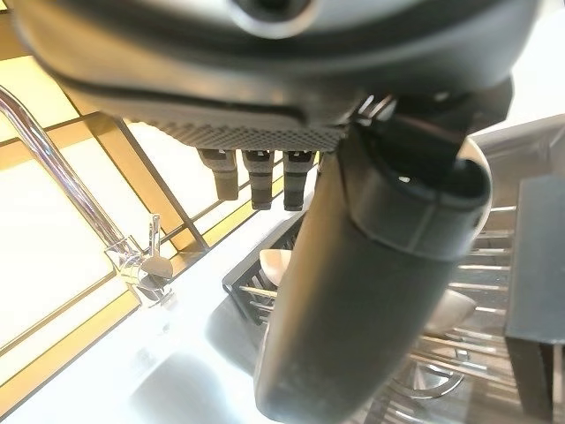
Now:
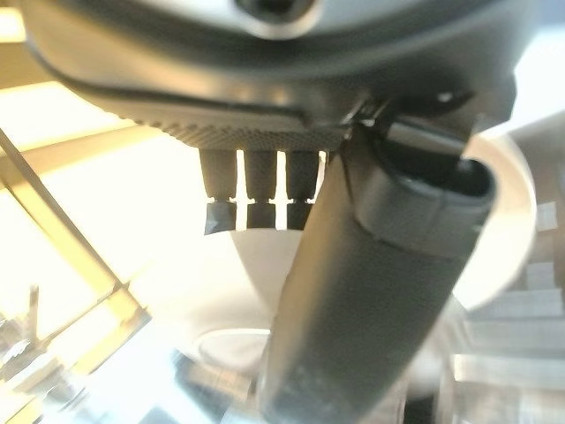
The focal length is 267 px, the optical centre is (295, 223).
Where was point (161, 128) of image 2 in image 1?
on the gripper
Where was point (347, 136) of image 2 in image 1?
on the gripper
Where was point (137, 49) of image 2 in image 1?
on the gripper
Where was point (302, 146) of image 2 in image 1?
on the gripper
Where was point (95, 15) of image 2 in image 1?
on the gripper
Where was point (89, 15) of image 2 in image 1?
on the gripper
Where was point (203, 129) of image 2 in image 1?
on the gripper
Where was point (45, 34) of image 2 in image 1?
on the gripper
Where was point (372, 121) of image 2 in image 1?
on the gripper
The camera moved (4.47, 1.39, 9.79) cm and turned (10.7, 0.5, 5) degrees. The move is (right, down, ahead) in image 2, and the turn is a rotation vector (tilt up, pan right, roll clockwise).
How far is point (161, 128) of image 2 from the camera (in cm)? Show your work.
Match in image 1: it moves with the camera, so can't triangulate
Depth ≈ 6.6 cm
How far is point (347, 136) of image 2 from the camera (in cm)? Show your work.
Match in image 1: it moves with the camera, so can't triangulate
Depth ≈ 5.9 cm
